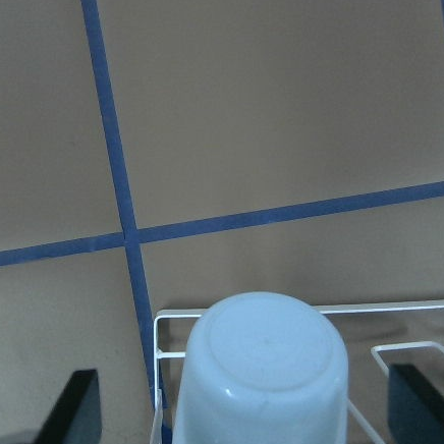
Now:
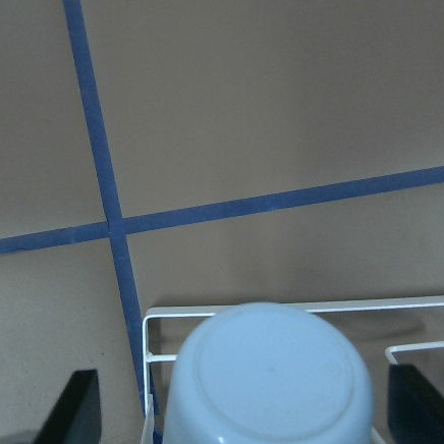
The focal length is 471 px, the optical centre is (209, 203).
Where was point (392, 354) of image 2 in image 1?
[377, 353]
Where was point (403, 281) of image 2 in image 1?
[387, 287]
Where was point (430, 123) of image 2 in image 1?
[409, 147]
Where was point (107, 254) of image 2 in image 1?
[123, 261]
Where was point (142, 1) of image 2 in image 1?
[156, 40]
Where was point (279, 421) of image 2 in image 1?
[272, 377]
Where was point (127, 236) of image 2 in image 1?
[141, 245]
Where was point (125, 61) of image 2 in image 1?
[141, 91]
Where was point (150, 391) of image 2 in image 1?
[159, 386]
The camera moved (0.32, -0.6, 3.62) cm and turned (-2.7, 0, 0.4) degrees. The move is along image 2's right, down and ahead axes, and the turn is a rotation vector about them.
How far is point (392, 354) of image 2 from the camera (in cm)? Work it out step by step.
Match in image 1: (377, 353)
Lens distortion: small
With the camera's turn undone = (377, 353) rotated by (2.7, 0, -0.4) degrees = (376, 328)
Disparity in y = 328 - 354 = -26 px
Pixels from centre = 328 - 203 = 125 px
Depth = (focal length · move down - pixels from centre · move ahead) / disparity = (471 · (-0.6) - 125 · 3.62) / (-26) = (-282.6 - 452.5) / (-26) = -735.1 / (-26) = 28.3 cm
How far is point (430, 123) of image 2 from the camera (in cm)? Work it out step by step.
Match in image 1: (409, 147)
Lens distortion: small
With the camera's turn undone = (409, 147) rotated by (2.7, 0, -0.4) degrees = (410, 123)
Disparity in x = 410 - 430 = -20 px
Pixels from centre = 410 - 209 = 201 px
Depth = (focal length · move right - pixels from centre · move ahead) / disparity = (471 · 0.32 - 201 · 3.62) / (-20) = (150.72 - 727.62) / (-20) = -576.9 / (-20) = 28.8 cm
